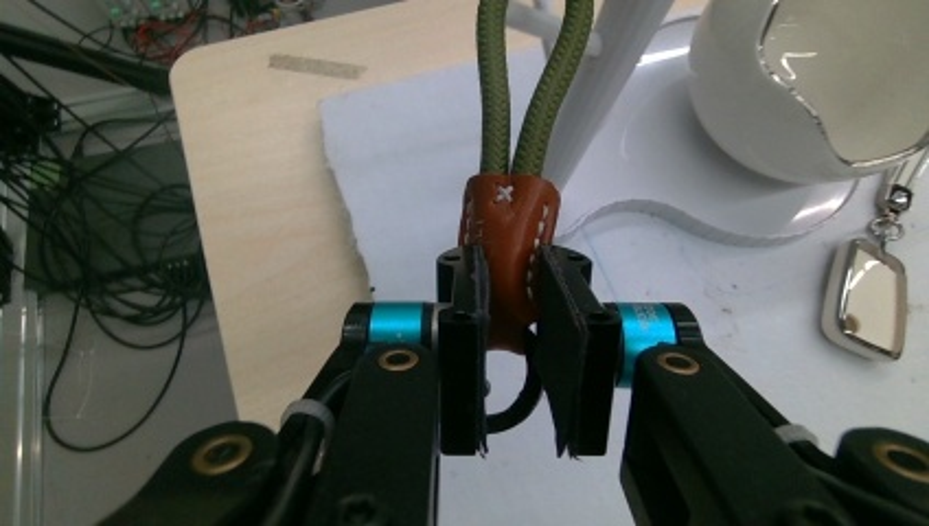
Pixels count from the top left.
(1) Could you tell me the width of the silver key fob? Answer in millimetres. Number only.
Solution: 44
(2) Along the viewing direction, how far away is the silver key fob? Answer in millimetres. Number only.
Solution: 272
